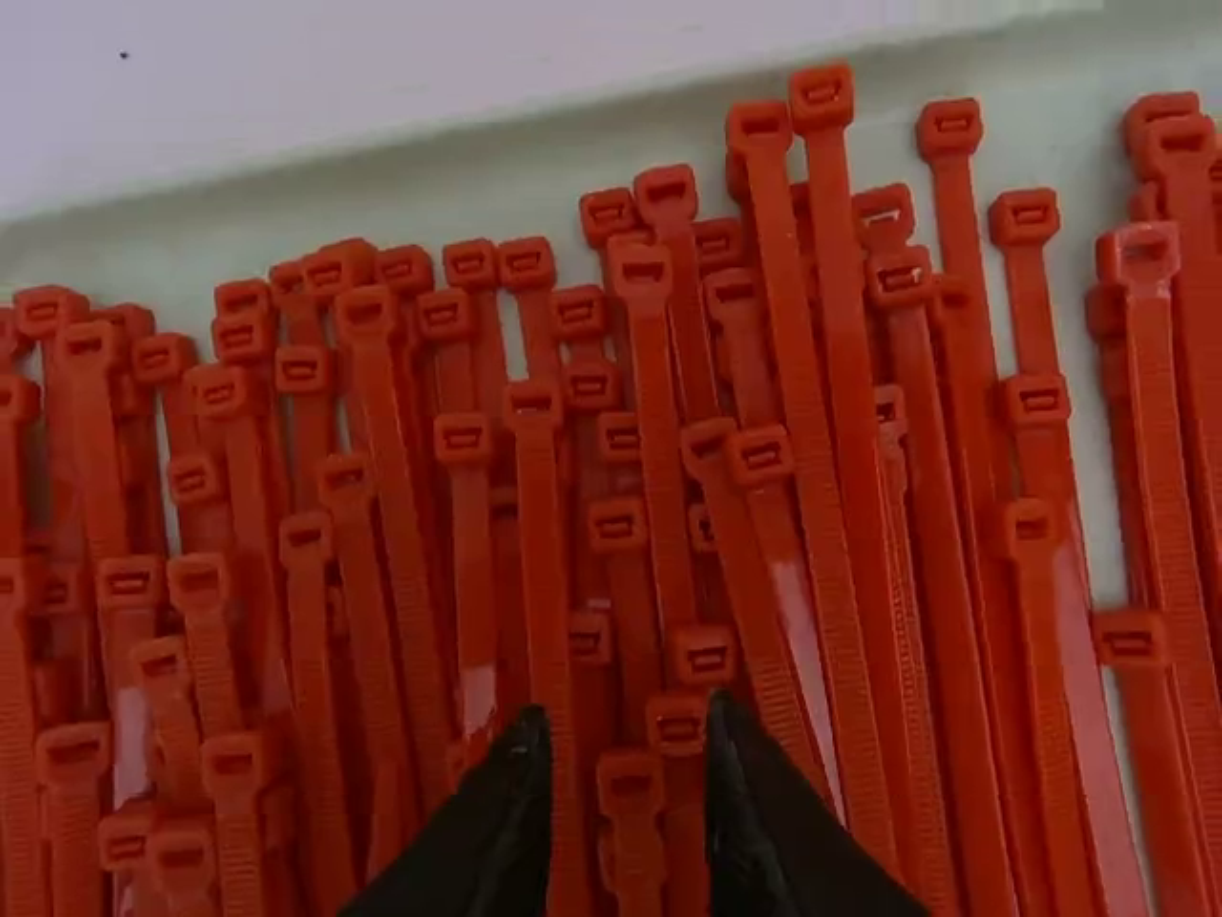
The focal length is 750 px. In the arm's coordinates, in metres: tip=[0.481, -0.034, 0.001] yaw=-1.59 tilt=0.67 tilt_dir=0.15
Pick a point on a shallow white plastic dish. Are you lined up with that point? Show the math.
Shallow white plastic dish: at (1054, 86)
Where the gripper would land if lowered straight down: (642, 723)
Error right in the image ~ 0.070 m
Error up in the image ~ 0.101 m
Image right, in the arm's axes = (cos(yaw), sin(yaw)) = (cos(-1.59), sin(-1.59)) = (-0.019, -1.000)
Image up, in the arm's axes = (-sin(yaw), cos(yaw)) = (1.000, -0.019)
Move = error right * image right + error up * image up = 0.070 * (-0.019, -1.000) + 0.101 * (1.000, -0.019) = (0.100, -0.072) m
New position = tip + move = (0.481, -0.034) + (0.100, -0.072) = (0.581, -0.106) m
Length of the move = sqrt(0.100**2 + (-0.072)**2) = 0.123 m
Lined up (within 0.02 m)? 0.123 >= 0.02, so no
